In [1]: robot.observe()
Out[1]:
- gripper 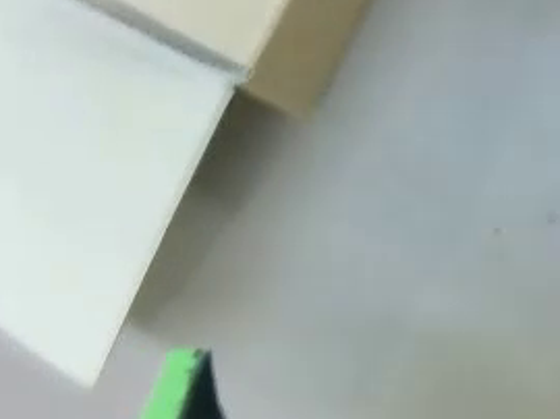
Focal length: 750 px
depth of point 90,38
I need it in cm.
27.0 cm
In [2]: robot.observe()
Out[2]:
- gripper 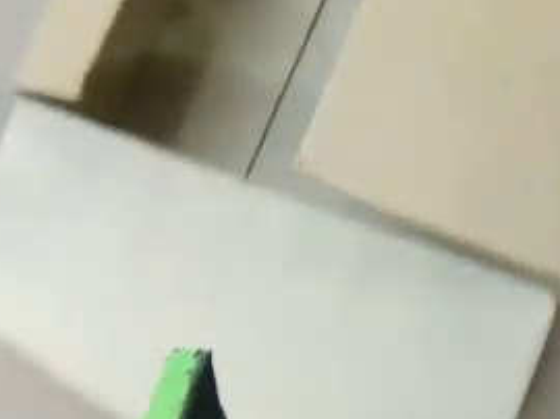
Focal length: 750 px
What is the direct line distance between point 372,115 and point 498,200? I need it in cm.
6.2 cm
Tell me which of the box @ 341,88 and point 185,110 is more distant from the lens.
point 185,110
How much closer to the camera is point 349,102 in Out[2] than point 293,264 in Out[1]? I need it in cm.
4.9 cm
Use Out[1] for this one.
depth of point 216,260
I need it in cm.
36.5 cm
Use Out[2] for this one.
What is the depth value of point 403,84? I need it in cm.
30.0 cm
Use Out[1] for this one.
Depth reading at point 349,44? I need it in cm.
34.4 cm
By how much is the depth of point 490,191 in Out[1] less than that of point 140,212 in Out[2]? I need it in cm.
5.1 cm
